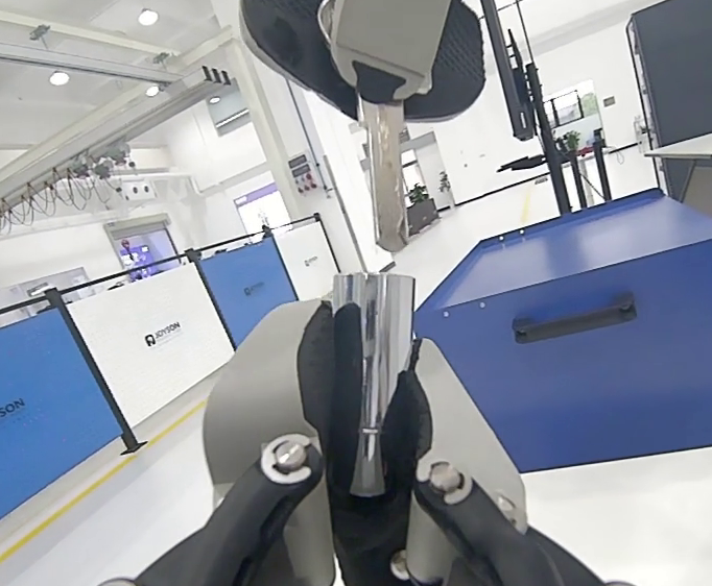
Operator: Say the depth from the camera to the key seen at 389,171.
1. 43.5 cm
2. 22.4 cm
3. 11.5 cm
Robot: 3.
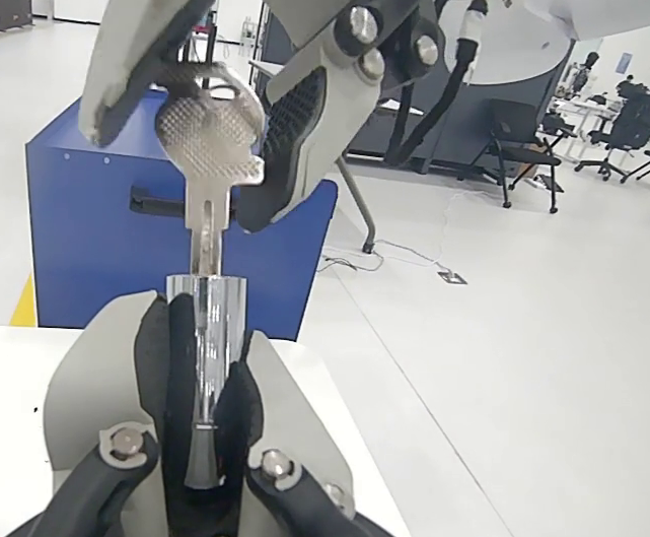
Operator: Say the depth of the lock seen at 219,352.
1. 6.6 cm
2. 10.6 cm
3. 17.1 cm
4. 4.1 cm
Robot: 2.
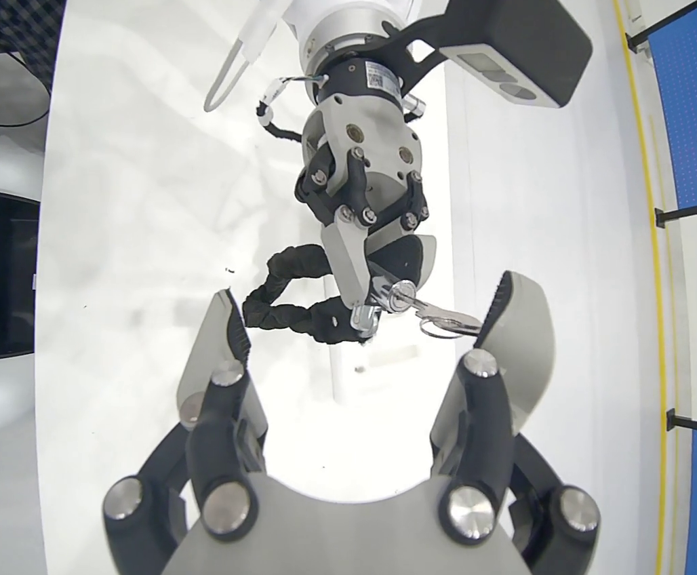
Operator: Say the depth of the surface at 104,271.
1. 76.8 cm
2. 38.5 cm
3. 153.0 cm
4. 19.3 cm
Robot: 2.
